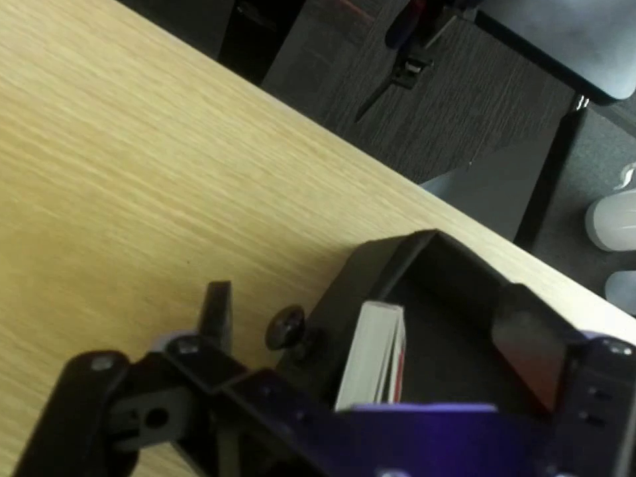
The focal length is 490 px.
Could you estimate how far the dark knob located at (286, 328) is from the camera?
211 mm

